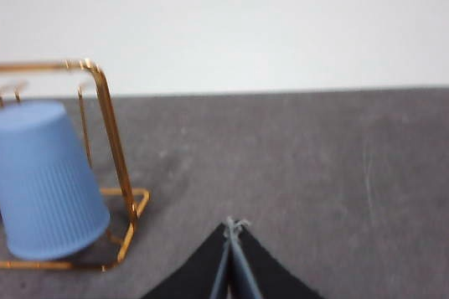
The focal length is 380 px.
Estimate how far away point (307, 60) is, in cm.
73.4
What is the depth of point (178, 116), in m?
0.659
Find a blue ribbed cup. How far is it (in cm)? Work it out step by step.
Location: (54, 209)
Endpoints: (30, 101), (64, 255)
Size in pixels = sqrt((64 - 30)**2 + (255 - 101)**2) = 158 px
True size ~ 12.4 cm
Distance from the camera = focal length * true size / size in pixels = 380 * 12.4 / 158 = 29.8 cm
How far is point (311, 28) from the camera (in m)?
0.706
